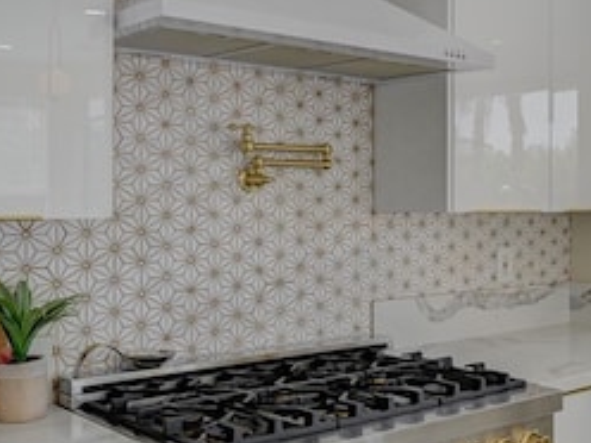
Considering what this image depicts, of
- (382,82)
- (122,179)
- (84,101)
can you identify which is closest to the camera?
(84,101)

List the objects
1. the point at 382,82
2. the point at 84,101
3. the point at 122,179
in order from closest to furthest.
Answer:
the point at 84,101
the point at 122,179
the point at 382,82

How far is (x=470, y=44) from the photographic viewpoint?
223 cm

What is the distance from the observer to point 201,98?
2299 mm

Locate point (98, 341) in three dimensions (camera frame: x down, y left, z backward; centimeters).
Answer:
(28, 44, -218)

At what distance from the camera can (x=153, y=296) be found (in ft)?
7.36

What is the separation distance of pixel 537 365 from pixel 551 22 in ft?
3.38

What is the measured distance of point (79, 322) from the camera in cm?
215

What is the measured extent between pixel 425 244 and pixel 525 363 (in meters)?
0.53

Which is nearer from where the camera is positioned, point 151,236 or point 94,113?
point 94,113

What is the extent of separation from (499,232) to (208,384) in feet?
4.13

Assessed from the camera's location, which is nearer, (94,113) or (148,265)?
(94,113)

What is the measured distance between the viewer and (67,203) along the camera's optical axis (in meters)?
1.80

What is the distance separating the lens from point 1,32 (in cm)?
172

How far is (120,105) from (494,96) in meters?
0.99

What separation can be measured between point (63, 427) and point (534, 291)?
5.72ft

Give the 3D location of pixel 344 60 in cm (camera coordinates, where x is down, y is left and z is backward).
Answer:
(-40, -13, -223)

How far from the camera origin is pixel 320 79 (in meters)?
2.52

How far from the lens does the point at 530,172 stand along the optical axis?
2532 millimetres

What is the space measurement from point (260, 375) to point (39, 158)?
0.77 meters

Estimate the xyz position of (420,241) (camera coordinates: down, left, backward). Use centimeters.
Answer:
(6, -39, -275)

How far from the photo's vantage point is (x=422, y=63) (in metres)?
2.17

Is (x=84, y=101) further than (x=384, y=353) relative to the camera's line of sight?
No
